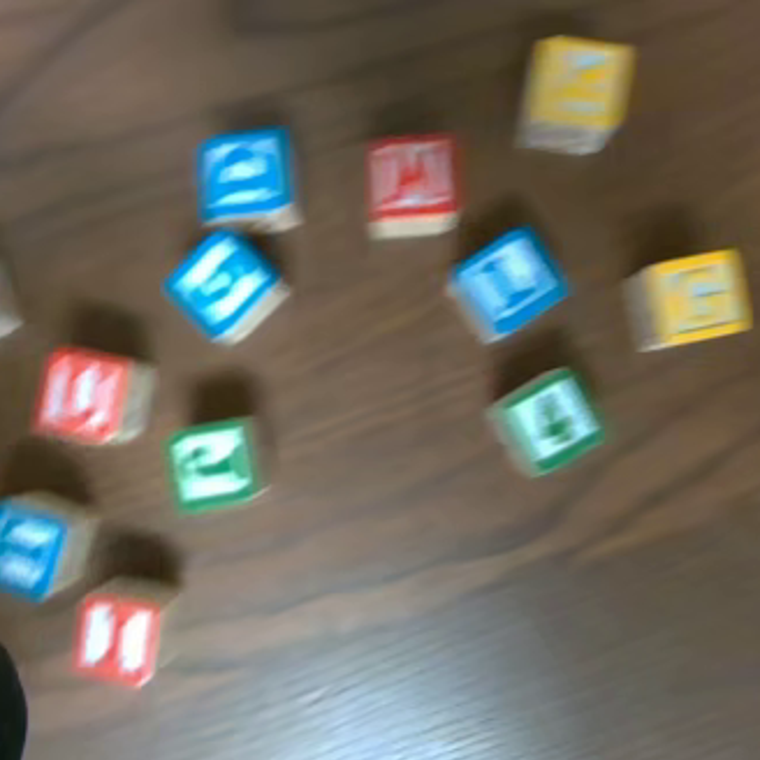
If I flick the blue cube at column 508, row 286 sideways toward whichever left-or-right border of the image is closest, does it go right or left?
Answer:
right
If the items were listed from top to bottom as they appear in the image, would the red-lettered cube at column 411, row 161 come before the blue cube at column 508, row 286?
Answer:
yes
